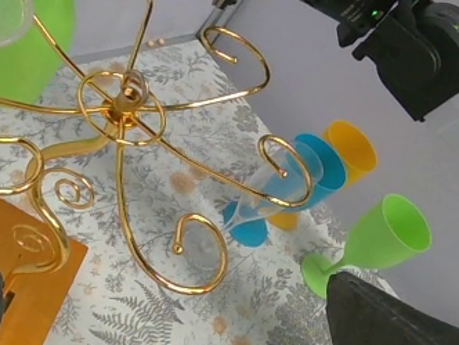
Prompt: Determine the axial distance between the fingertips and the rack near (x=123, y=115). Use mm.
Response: 164 mm.

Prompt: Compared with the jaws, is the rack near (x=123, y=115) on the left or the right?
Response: Left.

